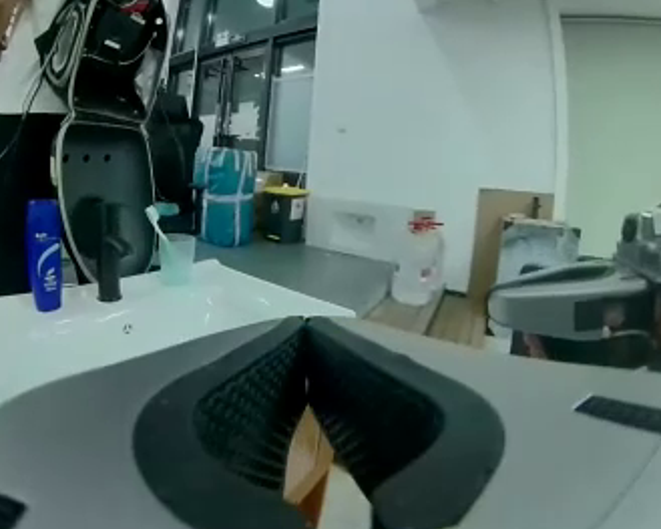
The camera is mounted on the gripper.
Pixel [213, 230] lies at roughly 105.0 in from the camera.
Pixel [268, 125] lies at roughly 145.6 in from the camera.
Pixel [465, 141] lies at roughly 94.2 in from the camera.
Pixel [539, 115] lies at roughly 81.2 in from the camera.
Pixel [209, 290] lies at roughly 24.5 in from the camera.
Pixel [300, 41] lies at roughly 127.1 in from the camera.
